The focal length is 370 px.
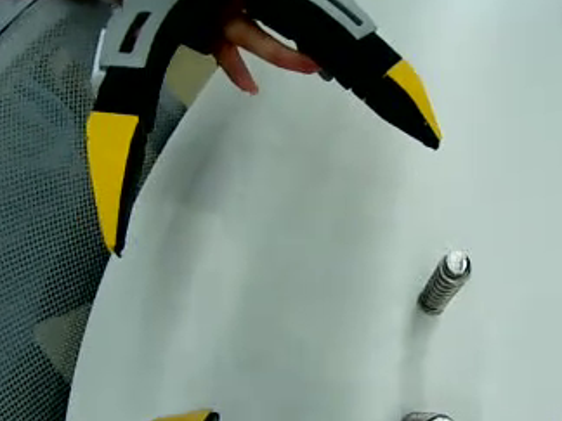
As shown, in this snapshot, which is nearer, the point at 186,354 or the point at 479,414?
the point at 479,414

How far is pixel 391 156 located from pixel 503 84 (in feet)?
0.516

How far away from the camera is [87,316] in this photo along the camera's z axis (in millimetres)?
279

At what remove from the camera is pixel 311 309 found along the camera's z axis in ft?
0.680

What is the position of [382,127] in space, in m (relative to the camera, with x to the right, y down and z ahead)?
(0.076, -0.066, 0.273)

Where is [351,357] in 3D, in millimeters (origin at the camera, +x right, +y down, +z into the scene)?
(36, 82, 188)

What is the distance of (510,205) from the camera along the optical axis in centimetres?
22.1

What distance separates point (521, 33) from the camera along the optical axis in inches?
13.42

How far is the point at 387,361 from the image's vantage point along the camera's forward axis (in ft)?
0.602

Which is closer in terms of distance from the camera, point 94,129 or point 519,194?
point 94,129

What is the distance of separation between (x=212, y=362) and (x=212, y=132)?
7.02 inches

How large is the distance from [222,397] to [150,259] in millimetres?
106

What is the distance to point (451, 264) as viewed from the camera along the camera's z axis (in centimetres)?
14.8

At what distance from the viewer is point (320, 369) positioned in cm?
18.8

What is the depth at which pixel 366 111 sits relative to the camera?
284 millimetres

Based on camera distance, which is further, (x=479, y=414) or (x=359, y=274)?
(x=359, y=274)

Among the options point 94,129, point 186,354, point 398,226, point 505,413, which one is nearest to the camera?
point 94,129

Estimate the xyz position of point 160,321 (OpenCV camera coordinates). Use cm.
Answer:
(-8.1, 6.7, 21.9)

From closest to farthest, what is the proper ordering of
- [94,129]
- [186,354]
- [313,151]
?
[94,129], [186,354], [313,151]

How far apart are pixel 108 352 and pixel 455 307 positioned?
0.226 meters

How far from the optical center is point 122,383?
201 millimetres

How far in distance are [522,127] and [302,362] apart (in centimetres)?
26.0

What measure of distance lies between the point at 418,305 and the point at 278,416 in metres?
0.104
